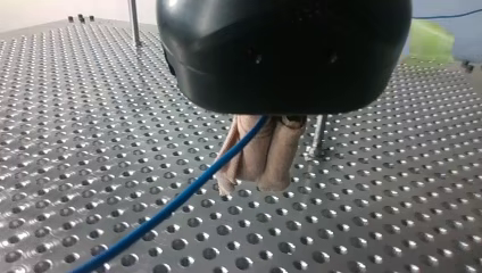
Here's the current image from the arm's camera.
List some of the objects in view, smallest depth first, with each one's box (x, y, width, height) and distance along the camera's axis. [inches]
metal post: [308, 115, 19, 43], 11.7 in
metal post: [128, 0, 13, 47], 22.3 in
green object: [409, 19, 46, 45], 24.5 in

